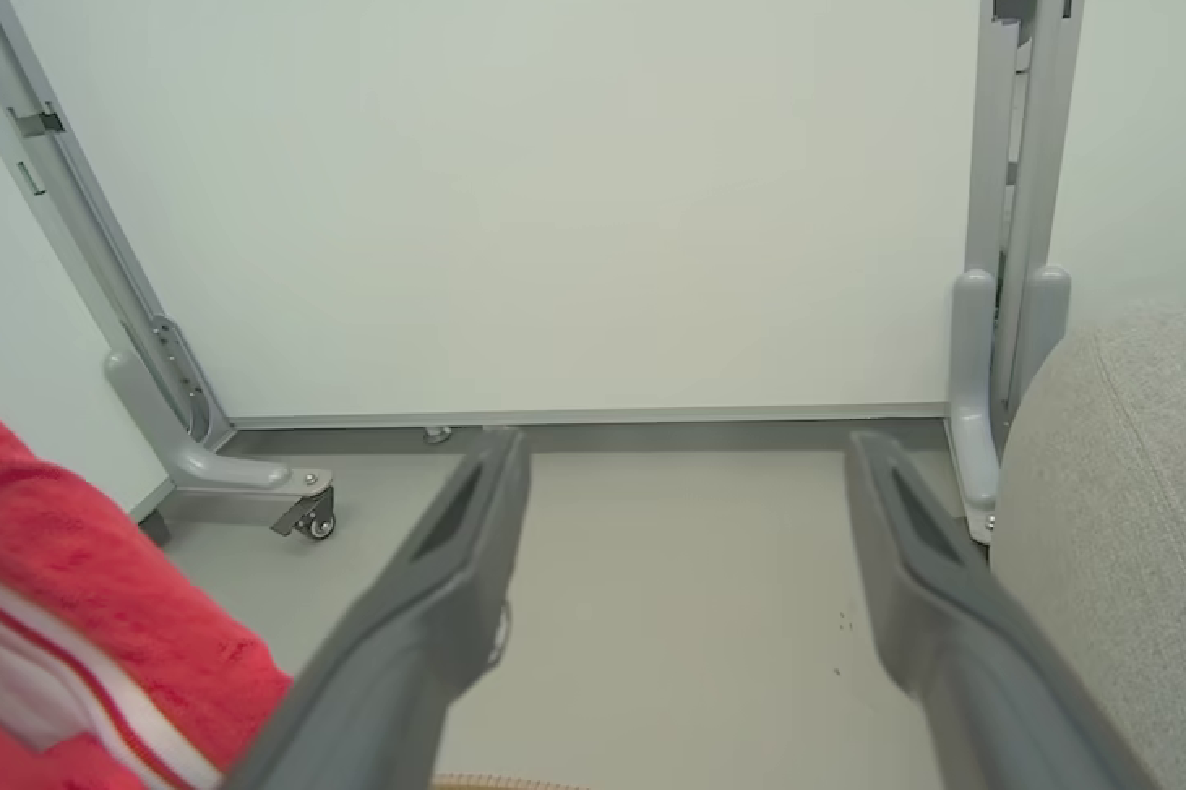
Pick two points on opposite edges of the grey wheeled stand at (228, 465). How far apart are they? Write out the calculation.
Real span ≈ 29.8 cm
Opposite edges: (124, 403), (334, 529)
Span in the image = √((334 − 124)² + (529 − 403)²) = 245 px
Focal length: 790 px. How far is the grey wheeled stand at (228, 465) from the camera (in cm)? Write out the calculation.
Distance from the camera = focal length × real span / span in the image = 790 × 29.8 / 245 = 96.1 cm
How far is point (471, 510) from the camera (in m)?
0.096
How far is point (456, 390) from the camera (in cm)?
103.4
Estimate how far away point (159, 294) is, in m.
1.028
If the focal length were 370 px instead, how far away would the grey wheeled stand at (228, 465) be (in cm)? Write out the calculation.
Distance from the camera = focal length × real span / span in the image = 370 × 29.8 / 245 = 45.0 cm
